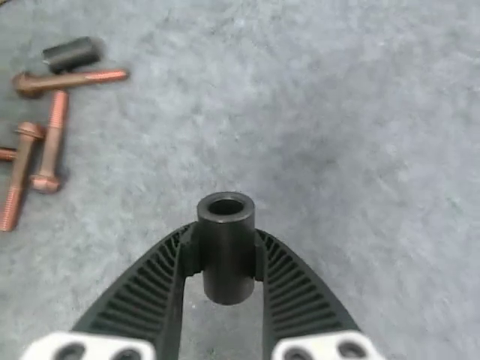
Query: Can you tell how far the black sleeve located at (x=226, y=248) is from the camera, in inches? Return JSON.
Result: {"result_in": 4.6}
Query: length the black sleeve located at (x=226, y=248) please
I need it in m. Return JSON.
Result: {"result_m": 0.043}
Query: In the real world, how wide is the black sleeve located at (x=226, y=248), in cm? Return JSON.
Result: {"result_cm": 2.0}
